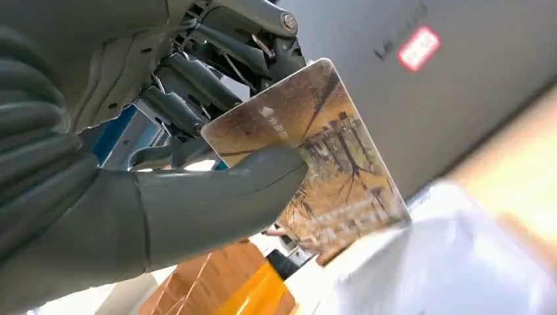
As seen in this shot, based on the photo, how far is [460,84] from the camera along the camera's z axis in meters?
0.290

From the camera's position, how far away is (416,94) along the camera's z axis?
30.3 centimetres

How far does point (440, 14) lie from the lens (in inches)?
11.14

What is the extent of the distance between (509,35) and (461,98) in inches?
2.73

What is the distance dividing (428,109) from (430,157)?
0.053 metres

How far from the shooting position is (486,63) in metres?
0.281

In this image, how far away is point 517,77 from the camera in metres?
0.277

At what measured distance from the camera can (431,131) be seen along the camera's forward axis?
306 millimetres

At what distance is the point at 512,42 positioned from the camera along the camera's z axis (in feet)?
0.893

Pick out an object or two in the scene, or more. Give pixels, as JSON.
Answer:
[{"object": "card", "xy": [315, 158]}]

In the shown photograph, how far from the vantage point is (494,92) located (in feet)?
0.932

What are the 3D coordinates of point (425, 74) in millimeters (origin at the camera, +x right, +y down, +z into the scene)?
(148, -93, 297)

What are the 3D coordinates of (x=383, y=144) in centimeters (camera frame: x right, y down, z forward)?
(11.1, -2.1, 32.3)
